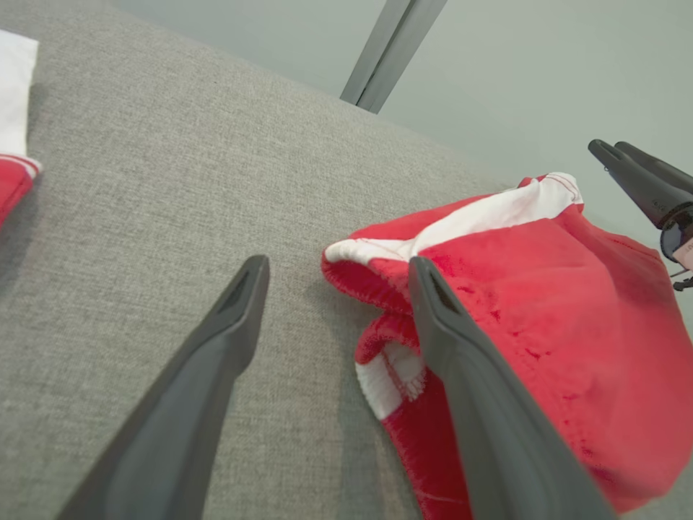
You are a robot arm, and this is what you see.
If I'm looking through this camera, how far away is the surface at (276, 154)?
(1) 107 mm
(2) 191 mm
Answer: 2
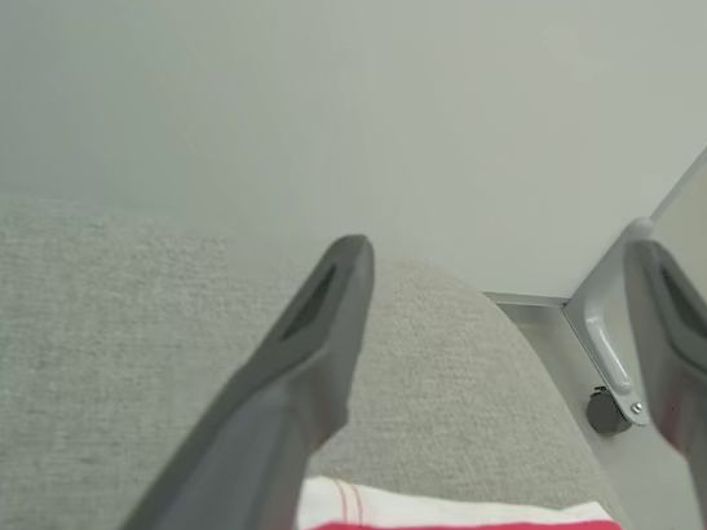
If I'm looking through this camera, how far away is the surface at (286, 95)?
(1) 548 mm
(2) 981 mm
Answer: 1
